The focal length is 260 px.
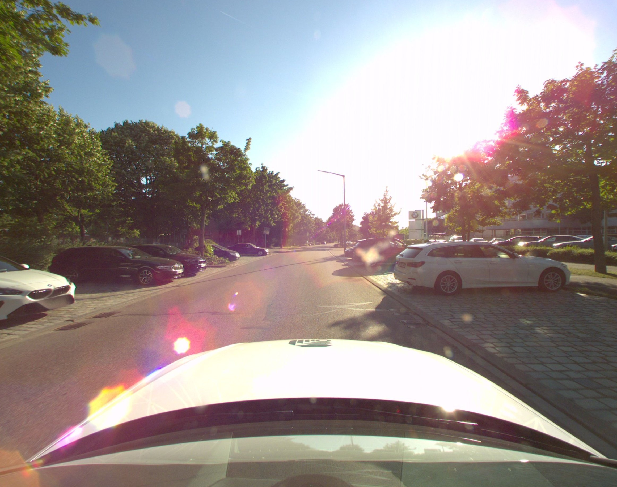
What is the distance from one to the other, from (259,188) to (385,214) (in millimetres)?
19247

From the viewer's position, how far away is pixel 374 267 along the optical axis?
13994 mm

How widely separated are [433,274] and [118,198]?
75.2ft

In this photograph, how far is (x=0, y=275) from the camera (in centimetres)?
546

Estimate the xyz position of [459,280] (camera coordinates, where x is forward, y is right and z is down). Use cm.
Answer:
(717, 419, 101)

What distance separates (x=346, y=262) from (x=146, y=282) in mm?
12208

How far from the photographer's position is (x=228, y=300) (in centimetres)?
705

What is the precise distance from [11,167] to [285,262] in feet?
45.2

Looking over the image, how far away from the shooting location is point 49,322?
5.55 metres

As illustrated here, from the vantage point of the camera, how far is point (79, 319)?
582 cm

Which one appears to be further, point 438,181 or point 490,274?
point 438,181

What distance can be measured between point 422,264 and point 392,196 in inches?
1367

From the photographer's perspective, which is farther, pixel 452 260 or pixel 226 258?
pixel 226 258

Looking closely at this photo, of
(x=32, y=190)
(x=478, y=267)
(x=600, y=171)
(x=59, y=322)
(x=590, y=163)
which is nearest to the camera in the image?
(x=59, y=322)

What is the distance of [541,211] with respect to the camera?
11.3 meters

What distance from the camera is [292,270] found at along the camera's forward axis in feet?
45.3

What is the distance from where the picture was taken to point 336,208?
61.9 metres

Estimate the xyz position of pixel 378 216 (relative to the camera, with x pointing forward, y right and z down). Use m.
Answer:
(39.20, 10.65, -3.97)

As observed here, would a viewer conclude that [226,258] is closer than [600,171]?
No

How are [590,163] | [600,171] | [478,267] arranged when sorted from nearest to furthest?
[478,267]
[600,171]
[590,163]

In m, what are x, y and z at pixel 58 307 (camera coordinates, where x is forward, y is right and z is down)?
(5.75, -5.62, 1.42)

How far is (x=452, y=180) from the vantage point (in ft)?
60.8

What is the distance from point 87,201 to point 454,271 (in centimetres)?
2036
